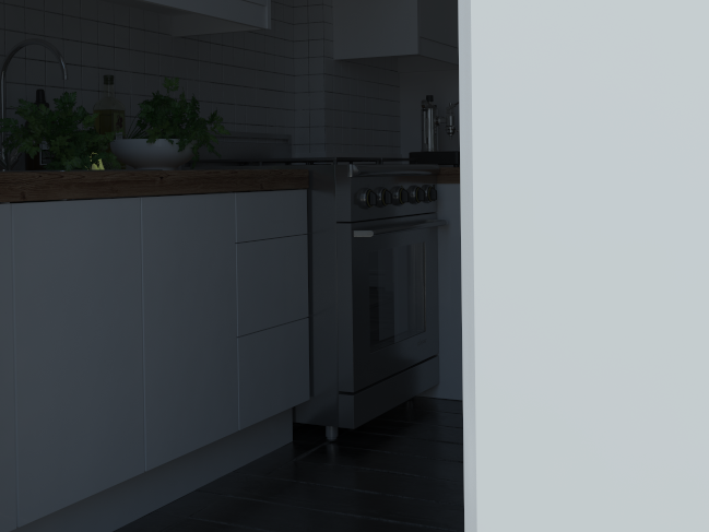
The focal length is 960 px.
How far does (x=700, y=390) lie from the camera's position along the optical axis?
1.34 ft

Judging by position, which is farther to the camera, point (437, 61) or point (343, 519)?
point (437, 61)

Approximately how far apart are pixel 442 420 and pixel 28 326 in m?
1.70

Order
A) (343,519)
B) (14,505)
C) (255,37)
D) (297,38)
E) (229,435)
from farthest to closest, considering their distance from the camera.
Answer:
(297,38)
(255,37)
(229,435)
(343,519)
(14,505)

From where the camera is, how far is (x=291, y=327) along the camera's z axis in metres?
3.01

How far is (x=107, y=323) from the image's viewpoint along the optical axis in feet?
7.49

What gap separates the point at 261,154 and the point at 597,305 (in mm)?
3349

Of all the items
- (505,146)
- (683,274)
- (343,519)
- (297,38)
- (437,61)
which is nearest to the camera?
(683,274)

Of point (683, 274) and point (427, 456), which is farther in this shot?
point (427, 456)

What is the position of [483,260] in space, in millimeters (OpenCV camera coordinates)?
(60, -3, 447)

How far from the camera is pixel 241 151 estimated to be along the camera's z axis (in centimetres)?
359

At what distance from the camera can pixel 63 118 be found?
2307mm

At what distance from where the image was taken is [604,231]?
419 millimetres

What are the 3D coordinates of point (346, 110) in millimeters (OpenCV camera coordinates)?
(-32, -659, 4049)

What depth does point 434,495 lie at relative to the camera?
2631 millimetres

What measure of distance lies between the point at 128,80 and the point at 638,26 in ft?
9.25

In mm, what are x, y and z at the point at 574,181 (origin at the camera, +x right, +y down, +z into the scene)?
(98, -37, 423)

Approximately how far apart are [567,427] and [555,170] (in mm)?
115

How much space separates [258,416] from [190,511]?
1.27 feet

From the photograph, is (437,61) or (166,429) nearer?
(166,429)

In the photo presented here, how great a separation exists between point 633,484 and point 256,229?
243 cm

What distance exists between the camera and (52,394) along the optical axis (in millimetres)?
2143

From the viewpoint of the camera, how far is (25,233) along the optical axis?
6.72 feet
